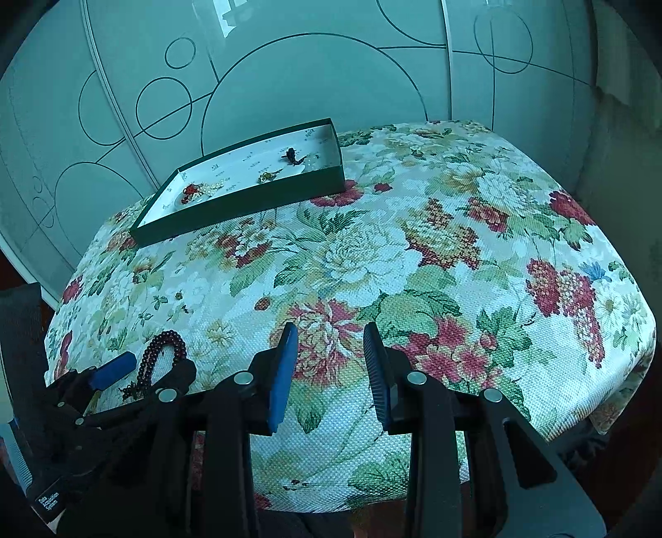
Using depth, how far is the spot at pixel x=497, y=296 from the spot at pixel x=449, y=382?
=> 79 millimeters
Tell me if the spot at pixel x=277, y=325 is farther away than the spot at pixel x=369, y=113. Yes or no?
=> no
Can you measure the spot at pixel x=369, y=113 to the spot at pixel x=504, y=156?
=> 282 millimeters
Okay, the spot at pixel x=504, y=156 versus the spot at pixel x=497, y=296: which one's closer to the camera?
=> the spot at pixel x=497, y=296
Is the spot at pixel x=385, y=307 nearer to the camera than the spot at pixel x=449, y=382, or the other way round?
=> the spot at pixel x=449, y=382
